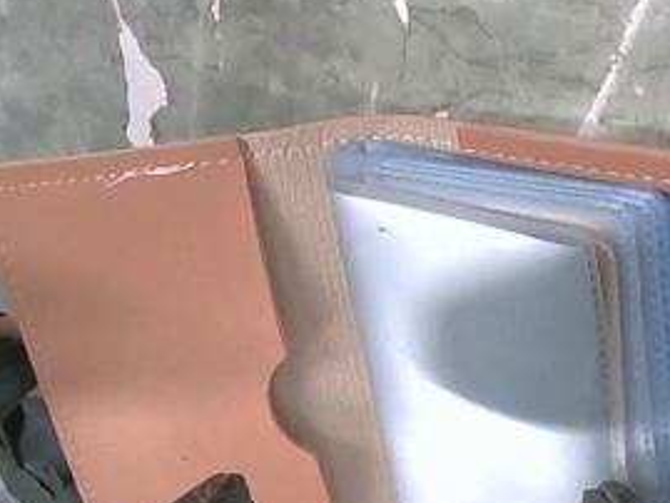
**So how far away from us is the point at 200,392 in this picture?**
Somewhere near 196 millimetres.

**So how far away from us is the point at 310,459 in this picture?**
Somewhere near 195 millimetres.

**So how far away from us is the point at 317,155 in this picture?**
Somewhere near 170 millimetres.

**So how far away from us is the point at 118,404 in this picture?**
Somewhere near 203 millimetres.

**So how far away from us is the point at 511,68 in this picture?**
Somewhere near 145 millimetres.

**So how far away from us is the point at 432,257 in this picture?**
Somewhere near 151 millimetres.

